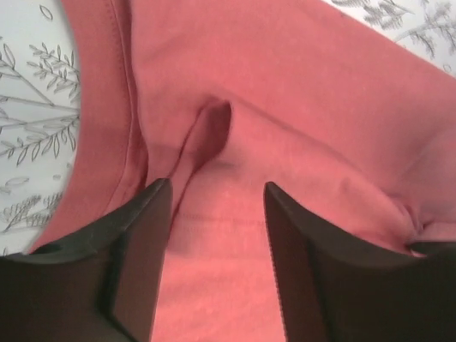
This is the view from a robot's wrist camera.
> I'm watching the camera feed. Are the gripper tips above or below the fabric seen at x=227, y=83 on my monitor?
below
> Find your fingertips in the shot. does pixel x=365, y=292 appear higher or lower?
lower
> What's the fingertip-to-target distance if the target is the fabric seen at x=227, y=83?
5.7 cm
